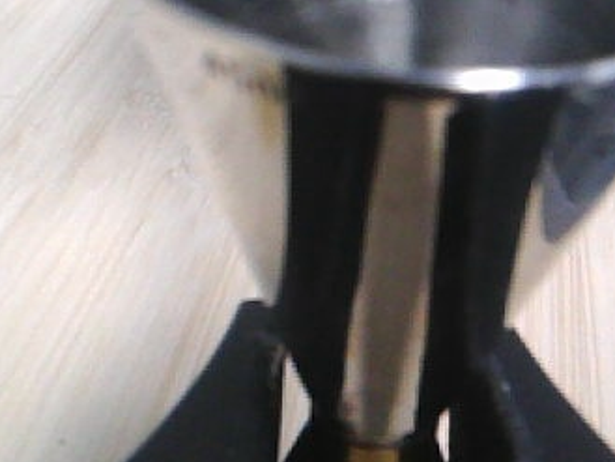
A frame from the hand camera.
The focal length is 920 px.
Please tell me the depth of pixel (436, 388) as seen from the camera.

10 centimeters

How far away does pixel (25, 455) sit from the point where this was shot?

18 centimeters

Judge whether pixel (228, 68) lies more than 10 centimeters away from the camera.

no

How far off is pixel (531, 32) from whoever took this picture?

10 centimeters

